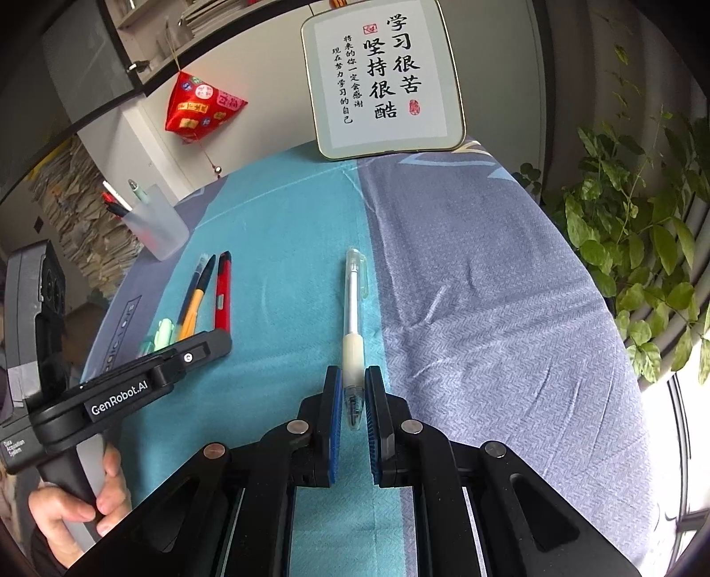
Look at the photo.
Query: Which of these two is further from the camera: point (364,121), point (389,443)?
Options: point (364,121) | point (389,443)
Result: point (364,121)
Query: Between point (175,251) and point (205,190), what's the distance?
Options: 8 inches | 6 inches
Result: 8 inches
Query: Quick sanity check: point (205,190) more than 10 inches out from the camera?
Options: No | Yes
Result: Yes
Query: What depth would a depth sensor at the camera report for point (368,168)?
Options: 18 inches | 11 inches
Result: 11 inches
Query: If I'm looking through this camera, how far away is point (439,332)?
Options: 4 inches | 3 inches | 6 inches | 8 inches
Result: 6 inches
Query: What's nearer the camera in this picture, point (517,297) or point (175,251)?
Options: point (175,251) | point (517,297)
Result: point (517,297)
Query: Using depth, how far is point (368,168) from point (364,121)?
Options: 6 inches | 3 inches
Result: 3 inches
